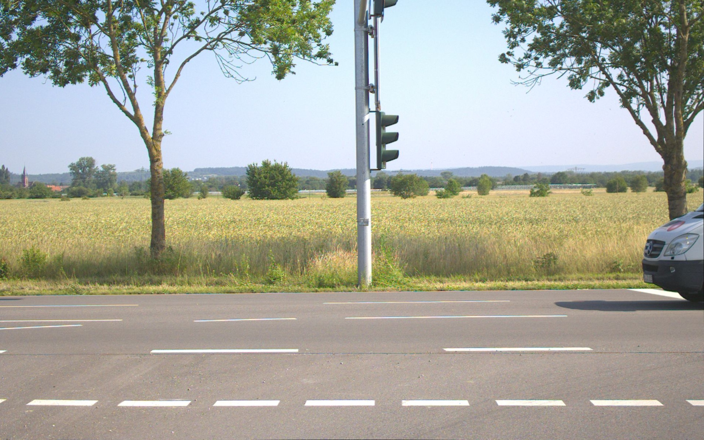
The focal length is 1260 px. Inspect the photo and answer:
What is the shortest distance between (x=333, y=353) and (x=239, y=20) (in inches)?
873

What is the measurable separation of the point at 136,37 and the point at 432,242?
418 inches

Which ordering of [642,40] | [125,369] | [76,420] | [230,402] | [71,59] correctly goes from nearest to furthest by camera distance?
[76,420] < [230,402] < [125,369] < [71,59] < [642,40]

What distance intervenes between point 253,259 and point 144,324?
18.0 meters

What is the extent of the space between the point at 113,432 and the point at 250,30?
2705 centimetres

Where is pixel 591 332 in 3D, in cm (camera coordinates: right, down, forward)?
(286, 138, 1487)

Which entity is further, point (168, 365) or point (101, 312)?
point (101, 312)

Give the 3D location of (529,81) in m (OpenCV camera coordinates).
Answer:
(4.92, -3.63, 34.29)

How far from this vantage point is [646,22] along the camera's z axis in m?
32.4

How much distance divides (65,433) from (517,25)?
1068 inches

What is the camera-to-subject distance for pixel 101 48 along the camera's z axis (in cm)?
3254

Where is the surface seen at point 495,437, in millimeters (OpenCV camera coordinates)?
(932, 1407, 7998)

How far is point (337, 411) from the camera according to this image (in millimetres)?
9135

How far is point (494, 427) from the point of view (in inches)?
332

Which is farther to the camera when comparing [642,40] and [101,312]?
[642,40]

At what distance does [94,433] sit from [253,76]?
24671 millimetres

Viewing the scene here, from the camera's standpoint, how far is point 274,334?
1474 centimetres

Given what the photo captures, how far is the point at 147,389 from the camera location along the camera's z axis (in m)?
10.2

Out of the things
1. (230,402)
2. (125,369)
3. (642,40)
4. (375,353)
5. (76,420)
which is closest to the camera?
(76,420)

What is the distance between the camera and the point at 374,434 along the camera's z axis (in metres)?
8.28

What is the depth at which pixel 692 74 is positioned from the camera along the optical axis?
32.0 meters

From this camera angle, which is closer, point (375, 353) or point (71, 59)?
point (375, 353)

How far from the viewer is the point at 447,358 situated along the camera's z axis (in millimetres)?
12253
